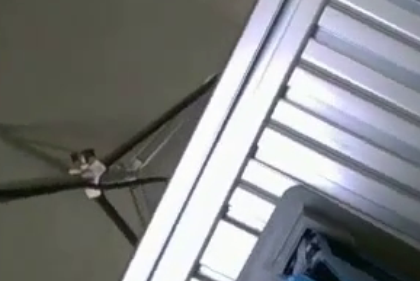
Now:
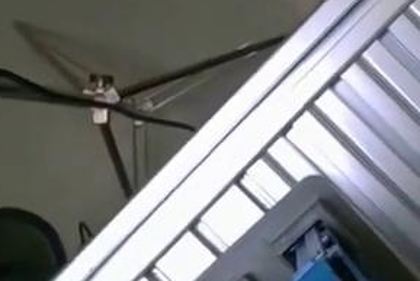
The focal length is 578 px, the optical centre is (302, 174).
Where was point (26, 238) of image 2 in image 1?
out of view
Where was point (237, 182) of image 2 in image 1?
[223, 216]
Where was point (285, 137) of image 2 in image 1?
[255, 158]
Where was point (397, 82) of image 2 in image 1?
[346, 72]
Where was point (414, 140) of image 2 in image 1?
[382, 123]
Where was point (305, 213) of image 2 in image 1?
[294, 226]
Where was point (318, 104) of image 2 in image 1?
[276, 117]
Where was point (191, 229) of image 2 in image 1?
[194, 274]
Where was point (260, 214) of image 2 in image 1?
[255, 240]
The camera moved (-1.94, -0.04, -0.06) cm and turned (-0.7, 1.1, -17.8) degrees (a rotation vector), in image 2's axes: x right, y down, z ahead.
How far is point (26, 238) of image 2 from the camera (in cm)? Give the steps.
Same point in image 1: out of view, so can't triangulate
Depth by eye ≈ 116.9 cm
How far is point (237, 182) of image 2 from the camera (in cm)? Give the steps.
Same point in image 1: (223, 216)
Lens distortion: small
Corrected for the turn = (223, 216) rotated by (0.7, -1.1, 17.8) degrees = (204, 181)
Parallax in x = 204 - 237 = -33 px
Pixels from centre = 204 - 302 = -98 px
Depth = (focal length * move right - pixels from centre * move ahead) / parallax = (578 * (-1.94) - (-98) * (-0.06)) / (-33) = (-1121.32 - 5.88) / (-33) = -1127.2 / (-33) = 34.2 cm
